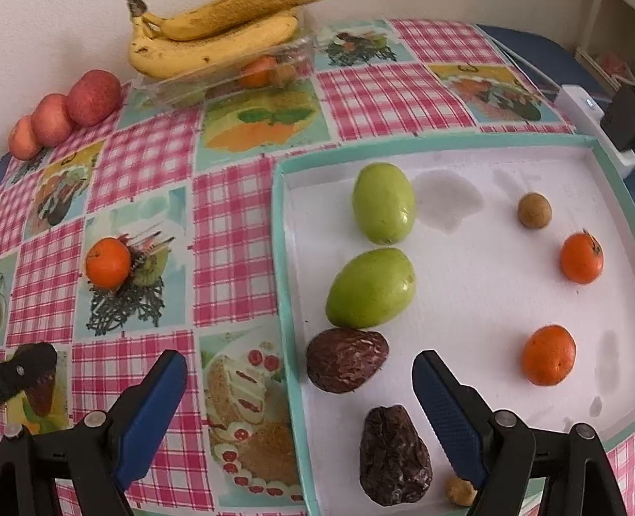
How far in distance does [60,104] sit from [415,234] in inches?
18.10

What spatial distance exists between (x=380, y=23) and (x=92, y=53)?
40.4 centimetres

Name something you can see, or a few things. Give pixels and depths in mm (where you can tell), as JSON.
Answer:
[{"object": "white power strip", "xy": [598, 130]}, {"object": "small brown fruit", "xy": [534, 209], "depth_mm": 178}, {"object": "teal-rimmed white tray", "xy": [288, 275], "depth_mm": 186}]

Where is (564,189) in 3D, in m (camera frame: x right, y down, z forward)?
(0.209, -0.059, 0.203)

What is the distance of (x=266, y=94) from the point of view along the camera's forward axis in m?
0.281

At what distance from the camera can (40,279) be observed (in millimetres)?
226

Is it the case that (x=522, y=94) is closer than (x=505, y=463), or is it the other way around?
(x=505, y=463)

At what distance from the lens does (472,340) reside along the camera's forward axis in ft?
0.557

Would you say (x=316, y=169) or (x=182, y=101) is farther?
(x=182, y=101)

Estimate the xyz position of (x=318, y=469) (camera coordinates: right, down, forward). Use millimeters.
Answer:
(2, 118, 149)

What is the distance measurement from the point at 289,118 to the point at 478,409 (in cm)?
25.6

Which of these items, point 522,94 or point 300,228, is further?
point 522,94

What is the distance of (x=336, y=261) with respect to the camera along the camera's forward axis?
7.80 inches

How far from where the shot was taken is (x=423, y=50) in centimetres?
30.4

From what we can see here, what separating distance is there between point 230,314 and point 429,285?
0.126m

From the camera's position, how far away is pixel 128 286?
212 mm

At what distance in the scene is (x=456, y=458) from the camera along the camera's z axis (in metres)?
0.070

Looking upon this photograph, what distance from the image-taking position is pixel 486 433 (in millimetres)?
64
